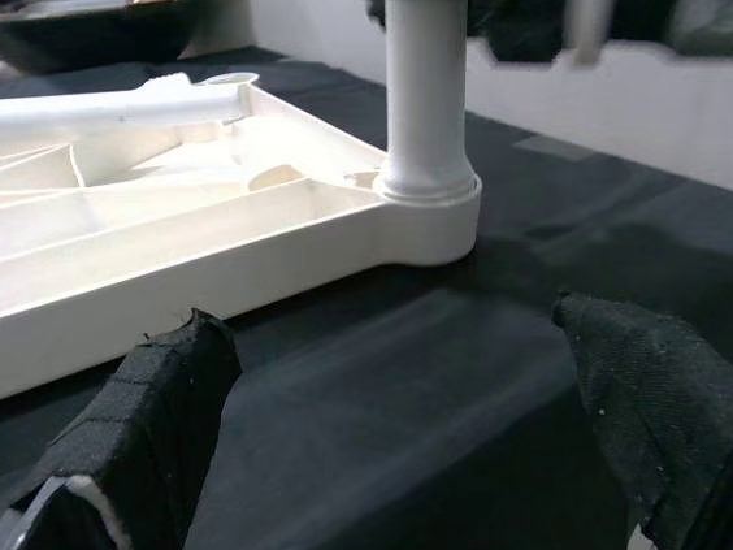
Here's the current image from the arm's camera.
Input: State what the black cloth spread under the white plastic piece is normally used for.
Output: Covering and protecting a surface.
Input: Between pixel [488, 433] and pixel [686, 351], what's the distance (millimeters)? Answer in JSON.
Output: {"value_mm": 125}
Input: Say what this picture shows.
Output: A gripper with two dark, fabric-wrapped fingers is open in front of a ribbed white plastic piece with an upright post at its corner, on a black cloth.
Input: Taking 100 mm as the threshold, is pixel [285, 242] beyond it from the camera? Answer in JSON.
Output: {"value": true}
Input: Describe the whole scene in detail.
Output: A white plastic frame with raised ribs lies on a surface covered in black cloth, with a white post standing upright in its rounded corner and another white tube lying across it at the left. Two gripper fingers wrapped in dark, frayed fabric reach in from the bottom left and bottom right. Behind them are a pale wall, part of a dark rounded object at the top left and blurry dark shapes at the top right.
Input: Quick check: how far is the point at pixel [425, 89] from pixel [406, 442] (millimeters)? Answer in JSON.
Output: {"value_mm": 157}
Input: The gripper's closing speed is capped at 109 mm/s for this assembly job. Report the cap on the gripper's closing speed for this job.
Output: The gripper's closing speed is capped at 109 mm/s.
